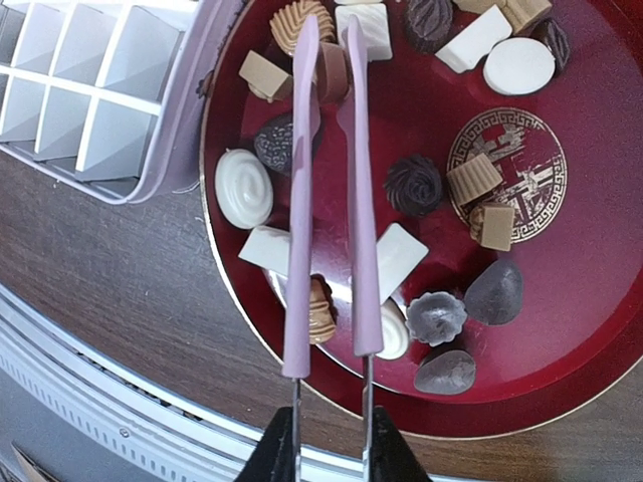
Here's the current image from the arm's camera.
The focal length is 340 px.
Q1. Which of right or left would make the claim 'the dark chocolate near (548, 32) isn't on the gripper's ___' a lie, judging by the camera view?
A1. Right.

Q2. If a hand at the photo's centre reaches for the dark chocolate near (548, 32), does it go right or left?
A2. Right.

Q3. Left or right: which direction should I push the red plate near (566, 143) to widen its gap from the photo's centre line?
A3. Right.

Q4. Imagine arms parked at each side of the frame. Which arm, right or left, would need to stretch less to reach the red plate near (566, 143)?
A4. Right.

